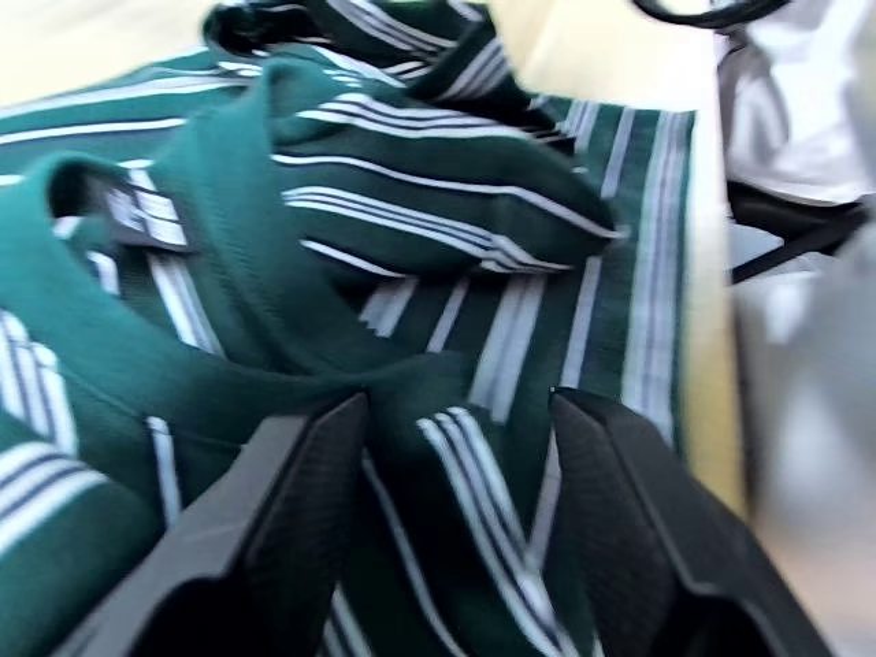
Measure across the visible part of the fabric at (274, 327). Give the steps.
Physical size ≈ 18.3 cm
Edge pixels: (11, 327), (676, 327)
Size in pixels = 676 - 11 = 665 px
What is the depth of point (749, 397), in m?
0.12
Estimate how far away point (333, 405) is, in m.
0.08
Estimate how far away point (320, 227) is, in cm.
12.6
